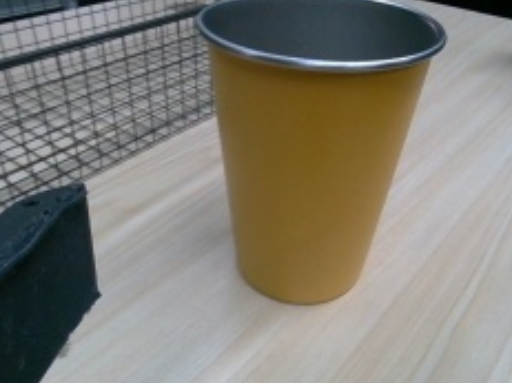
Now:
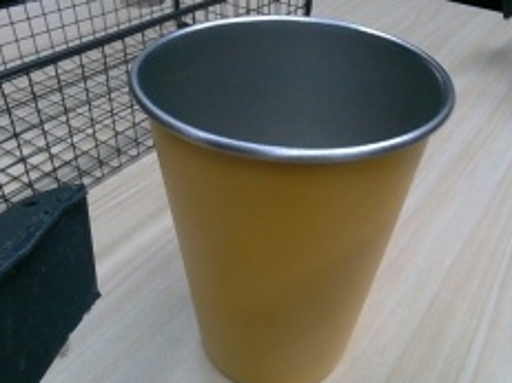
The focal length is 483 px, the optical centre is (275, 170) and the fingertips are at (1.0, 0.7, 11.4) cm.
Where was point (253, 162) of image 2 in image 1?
[289, 72]
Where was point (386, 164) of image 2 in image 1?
[392, 81]
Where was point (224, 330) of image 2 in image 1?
[256, 240]
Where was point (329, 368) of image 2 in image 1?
[344, 287]
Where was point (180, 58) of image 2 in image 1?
[229, 17]
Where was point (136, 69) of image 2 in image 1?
[195, 15]
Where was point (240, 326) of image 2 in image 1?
[269, 233]
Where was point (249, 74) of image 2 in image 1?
[284, 37]
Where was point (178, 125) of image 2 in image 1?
[231, 46]
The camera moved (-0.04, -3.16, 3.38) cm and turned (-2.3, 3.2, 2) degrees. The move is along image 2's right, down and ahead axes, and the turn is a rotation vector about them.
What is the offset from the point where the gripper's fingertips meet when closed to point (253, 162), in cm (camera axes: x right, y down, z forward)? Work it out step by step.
Same point in image 1: (289, 72)
Lens distortion: small
Corrected for the turn = (289, 72) rotated by (2.3, -3.2, -2) degrees = (258, 52)
Shift in y = 52 - 162 = -110 px
Pixels from centre = 52 - 170 = -118 px
Depth = (focal length * move down - pixels from centre * move ahead) / shift = (483 * (-3.16) - (-118) * 3.38) / (-110) = (-1526.28 - (-398.84)) / (-110) = -1127.44 / (-110) = 10.2 cm
Right of the camera = (x - centre x) * depth / focal length = (253 - 275) * 10.2 / 483 = -0.5 cm
Down from the camera = (y - centre y) * depth / focal length = (162 - 170) * 10.2 / 483 = -0.2 cm
Offset = (right, down, depth) - fingertips = (-0.5, -0.2, 10.2) - (1.0, 0.7, 11.4) = (-1.5, -0.9, -1.2) cm
Would closing now pinch that exact spot? maybe
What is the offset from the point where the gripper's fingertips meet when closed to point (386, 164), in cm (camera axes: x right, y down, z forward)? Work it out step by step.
Same point in image 1: (392, 81)
Lens distortion: small
Corrected for the turn = (392, 81) rotated by (2.3, -3.2, -2) degrees = (361, 58)
Shift in y = 58 - 164 = -106 px
Pixels from centre = 58 - 170 = -112 px
Depth = (focal length * move down - pixels from centre * move ahead) / shift = (483 * (-3.16) - (-112) * 3.38) / (-106) = (-1526.28 - (-378.56)) / (-106) = -1147.72 / (-106) = 10.8 cm
Right of the camera = (x - centre x) * depth / focal length = (386 - 275) * 10.8 / 483 = 2.5 cm
Down from the camera = (y - centre y) * depth / focal length = (164 - 170) * 10.8 / 483 = -0.1 cm
Offset = (right, down, depth) - fingertips = (2.5, -0.1, 10.8) - (1.0, 0.7, 11.4) = (1.5, -0.8, -0.6) cm
Would closing now pinch that exact spot? maybe
